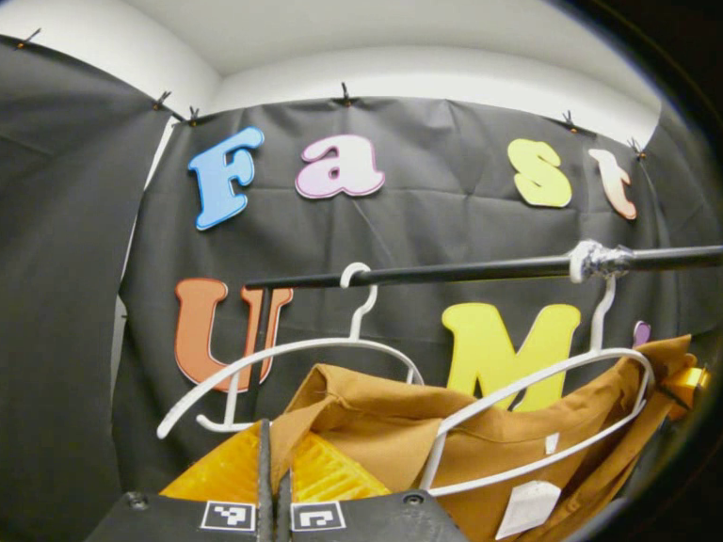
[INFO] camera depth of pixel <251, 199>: 70 cm
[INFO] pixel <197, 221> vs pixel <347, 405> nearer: Pixel <347, 405>
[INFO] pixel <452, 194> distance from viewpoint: 68 cm
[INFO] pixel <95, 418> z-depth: 44 cm
